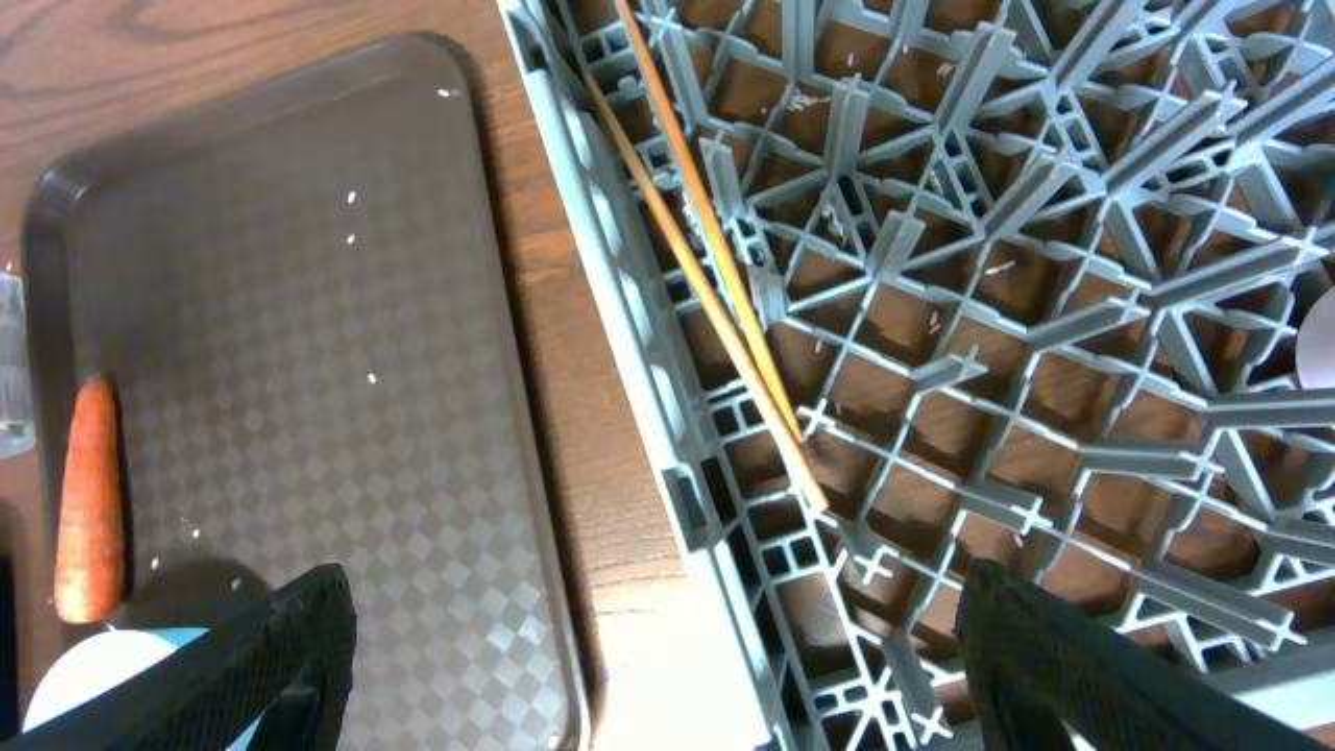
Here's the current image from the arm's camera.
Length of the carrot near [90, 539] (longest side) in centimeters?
Estimated 13 cm.
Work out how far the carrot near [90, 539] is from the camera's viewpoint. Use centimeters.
It's 37 cm away.
